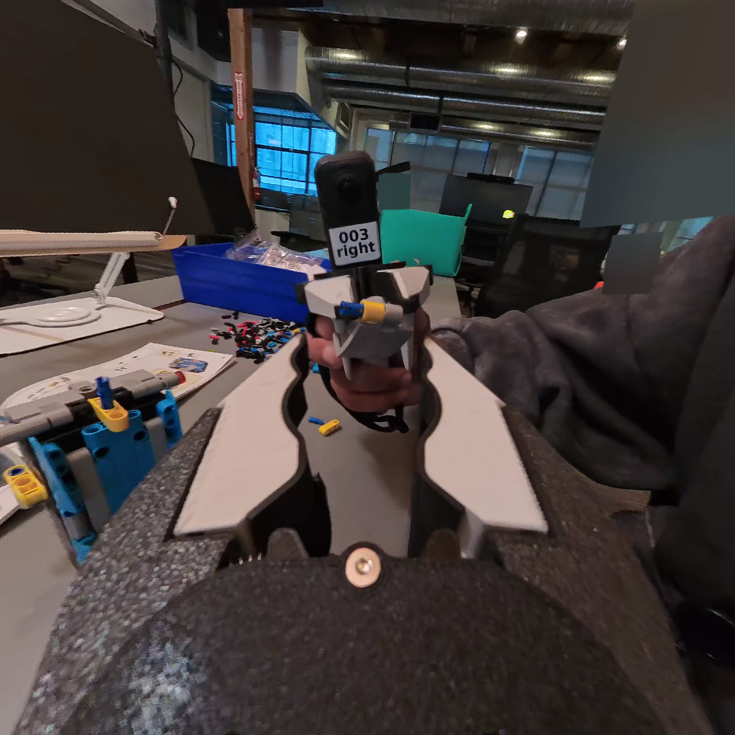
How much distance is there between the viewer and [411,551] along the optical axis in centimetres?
21.2

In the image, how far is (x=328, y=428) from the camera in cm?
31.9

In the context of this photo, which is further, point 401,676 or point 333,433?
point 333,433

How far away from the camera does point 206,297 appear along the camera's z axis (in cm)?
62.2

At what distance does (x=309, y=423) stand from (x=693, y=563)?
32.7 cm

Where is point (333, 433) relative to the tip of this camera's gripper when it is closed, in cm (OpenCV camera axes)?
(-3.6, 8.4, 17.3)

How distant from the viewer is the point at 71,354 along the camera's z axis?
0.392 metres

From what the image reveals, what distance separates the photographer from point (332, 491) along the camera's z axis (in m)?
0.259

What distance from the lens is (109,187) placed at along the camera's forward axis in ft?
1.408

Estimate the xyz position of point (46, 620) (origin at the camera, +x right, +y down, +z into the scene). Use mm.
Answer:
(-167, 132, 161)

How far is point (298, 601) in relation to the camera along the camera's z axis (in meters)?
0.047

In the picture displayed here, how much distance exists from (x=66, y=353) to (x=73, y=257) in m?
4.052

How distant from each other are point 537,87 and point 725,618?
5.756m

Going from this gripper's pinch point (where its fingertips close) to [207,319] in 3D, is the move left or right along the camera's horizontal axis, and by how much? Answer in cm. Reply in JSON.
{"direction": "left", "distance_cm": 29.2}

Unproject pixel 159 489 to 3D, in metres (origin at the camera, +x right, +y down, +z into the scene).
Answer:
(-0.046, 0.027, 0.068)

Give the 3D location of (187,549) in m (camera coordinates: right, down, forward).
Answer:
(-0.034, 0.034, 0.058)

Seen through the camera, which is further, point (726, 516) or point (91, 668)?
point (726, 516)

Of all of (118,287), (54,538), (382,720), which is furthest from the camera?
(118,287)

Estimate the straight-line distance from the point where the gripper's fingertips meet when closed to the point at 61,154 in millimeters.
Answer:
512

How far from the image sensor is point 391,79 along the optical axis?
4512mm

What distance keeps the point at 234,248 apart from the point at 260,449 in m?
0.701

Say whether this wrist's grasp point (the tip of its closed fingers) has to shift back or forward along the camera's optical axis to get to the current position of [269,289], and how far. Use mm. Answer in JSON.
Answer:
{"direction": "forward", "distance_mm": 430}

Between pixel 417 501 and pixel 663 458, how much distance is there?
294 millimetres

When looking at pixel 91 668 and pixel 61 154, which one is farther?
pixel 61 154

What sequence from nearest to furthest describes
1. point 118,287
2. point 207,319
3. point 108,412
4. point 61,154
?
point 108,412
point 61,154
point 207,319
point 118,287

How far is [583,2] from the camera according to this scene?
7.970 feet

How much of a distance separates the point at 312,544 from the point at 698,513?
10.98 inches
